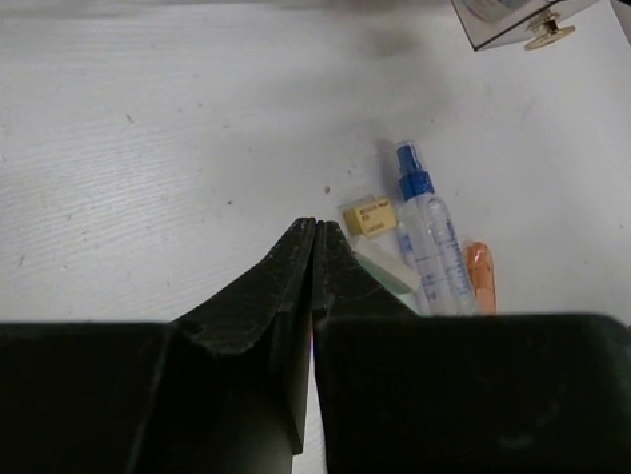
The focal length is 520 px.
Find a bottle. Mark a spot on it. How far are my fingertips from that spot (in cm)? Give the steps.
Where the fingertips would meet: at (312, 230), depth ~ 14.9 cm
Bottle: at (426, 218), depth ~ 36.0 cm
Ahead = object depth - fingertip depth = 36.0 - 14.9 = 21.1 cm
Right of the fingertips ~ 7.0 cm
Down from the fingertips ~ 1.5 cm
Distance = sqrt(ahead**2 + right**2 + down**2) = sqrt(21.1**2 + 7.0**2 + 1.5**2) = 22.3 cm
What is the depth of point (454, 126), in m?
0.444
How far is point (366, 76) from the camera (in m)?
0.405
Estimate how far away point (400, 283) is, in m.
0.341
